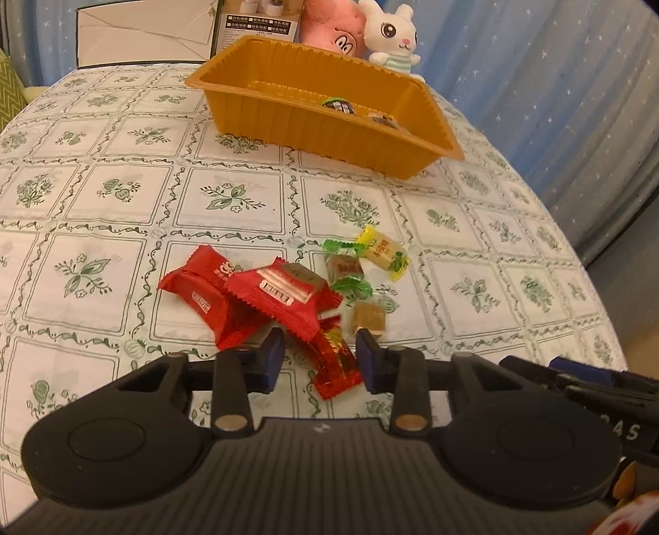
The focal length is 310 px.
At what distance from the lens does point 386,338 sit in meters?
0.190

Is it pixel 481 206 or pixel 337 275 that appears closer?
pixel 337 275

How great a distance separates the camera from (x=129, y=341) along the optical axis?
14.4 cm

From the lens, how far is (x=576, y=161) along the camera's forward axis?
29.93 inches

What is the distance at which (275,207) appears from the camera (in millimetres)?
239

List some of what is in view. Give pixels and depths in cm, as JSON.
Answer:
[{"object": "small red candy", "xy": [336, 360], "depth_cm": 15.4}, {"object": "white box", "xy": [144, 37], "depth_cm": 34.0}, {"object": "orange tray", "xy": [312, 119], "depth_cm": 25.2}]

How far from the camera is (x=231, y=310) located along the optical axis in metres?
0.152

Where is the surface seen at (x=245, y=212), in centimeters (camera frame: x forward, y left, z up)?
(22.7, 5.8, 3.6)

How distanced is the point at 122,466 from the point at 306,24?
59.6cm

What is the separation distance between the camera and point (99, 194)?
0.653ft

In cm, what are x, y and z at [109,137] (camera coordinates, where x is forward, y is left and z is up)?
(24.4, 22.0, 12.8)

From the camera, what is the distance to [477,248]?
275mm

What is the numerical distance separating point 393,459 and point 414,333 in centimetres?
15.6

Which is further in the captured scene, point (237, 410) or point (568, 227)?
point (568, 227)

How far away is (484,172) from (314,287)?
0.366 m

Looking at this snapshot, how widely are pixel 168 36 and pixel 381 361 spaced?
1.785 feet

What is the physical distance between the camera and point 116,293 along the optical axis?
6.24 inches

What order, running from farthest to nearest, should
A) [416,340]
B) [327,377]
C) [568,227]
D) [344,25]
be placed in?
1. [568,227]
2. [344,25]
3. [416,340]
4. [327,377]
